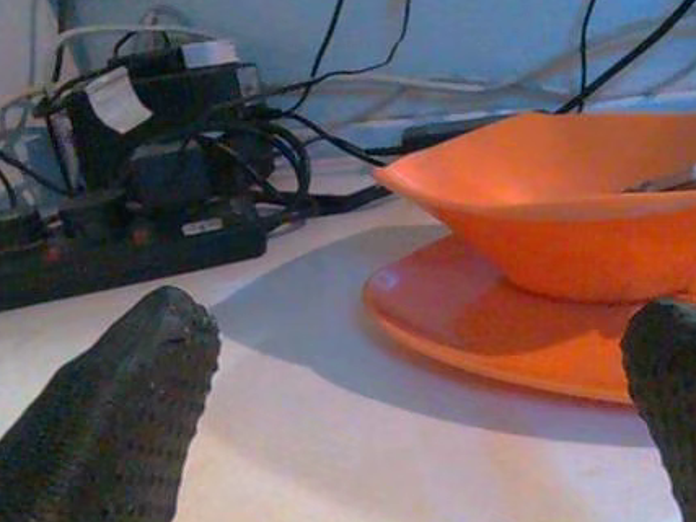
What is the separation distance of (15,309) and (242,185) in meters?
0.184

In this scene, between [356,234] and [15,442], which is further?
[356,234]

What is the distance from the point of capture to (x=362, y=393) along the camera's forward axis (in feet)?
0.813

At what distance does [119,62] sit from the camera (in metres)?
0.601

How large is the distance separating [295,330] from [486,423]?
0.395ft

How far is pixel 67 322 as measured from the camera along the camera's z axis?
37.2cm

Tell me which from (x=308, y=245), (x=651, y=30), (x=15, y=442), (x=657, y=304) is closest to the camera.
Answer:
(x=15, y=442)

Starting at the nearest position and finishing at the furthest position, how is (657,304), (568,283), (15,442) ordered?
(15,442), (657,304), (568,283)

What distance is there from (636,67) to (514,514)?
50.3cm

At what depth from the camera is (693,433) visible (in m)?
0.081

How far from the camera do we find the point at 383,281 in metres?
0.301

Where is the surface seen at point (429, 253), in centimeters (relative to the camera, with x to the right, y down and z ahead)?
(4.2, -0.3, 33.8)

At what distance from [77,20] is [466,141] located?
0.518 m

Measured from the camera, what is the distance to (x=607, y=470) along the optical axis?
7.37 inches

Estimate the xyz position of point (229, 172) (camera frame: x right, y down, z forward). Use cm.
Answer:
(-9.1, -6.7, 51.2)

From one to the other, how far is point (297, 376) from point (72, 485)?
21.0 cm

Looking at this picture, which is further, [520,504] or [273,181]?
[273,181]

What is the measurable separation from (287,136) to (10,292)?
209mm

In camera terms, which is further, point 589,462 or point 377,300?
point 377,300

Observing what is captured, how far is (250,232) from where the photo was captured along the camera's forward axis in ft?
1.381

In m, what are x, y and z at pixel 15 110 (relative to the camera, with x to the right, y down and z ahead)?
(-0.313, -0.142, 0.634)

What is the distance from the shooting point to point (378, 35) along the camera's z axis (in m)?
0.613

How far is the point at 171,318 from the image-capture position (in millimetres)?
90
